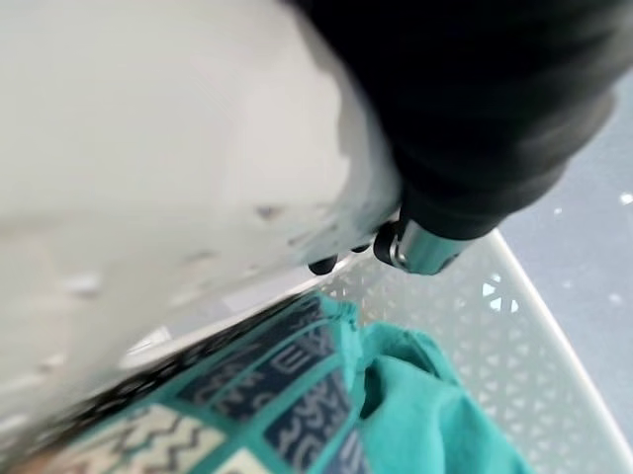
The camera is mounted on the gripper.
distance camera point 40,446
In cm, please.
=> 6.7
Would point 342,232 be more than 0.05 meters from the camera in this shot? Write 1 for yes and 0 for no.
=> 1
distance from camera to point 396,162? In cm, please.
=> 7.8
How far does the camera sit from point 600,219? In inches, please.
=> 16.8
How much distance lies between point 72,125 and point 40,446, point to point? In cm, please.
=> 7.3
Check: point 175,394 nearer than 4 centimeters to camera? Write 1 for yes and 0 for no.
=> 0
